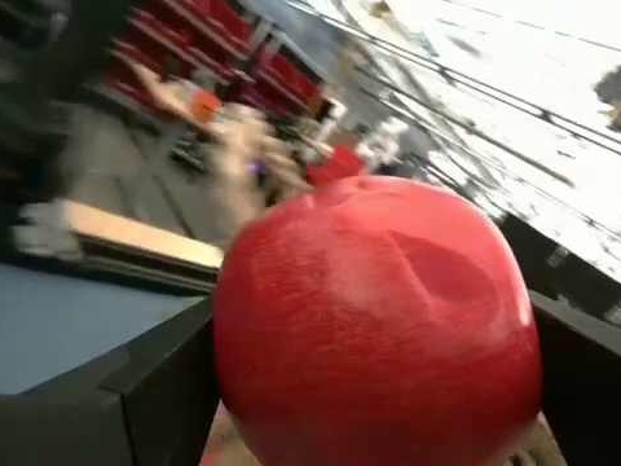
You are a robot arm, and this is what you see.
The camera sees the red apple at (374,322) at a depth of 0.073 m.
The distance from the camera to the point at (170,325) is 0.085 m.
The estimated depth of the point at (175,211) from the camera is 2.944 m.
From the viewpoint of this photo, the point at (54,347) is 0.393 m away.
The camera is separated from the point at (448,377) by 0.071 m.
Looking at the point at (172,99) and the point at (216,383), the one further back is the point at (172,99).
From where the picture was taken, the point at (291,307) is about 0.077 m away.
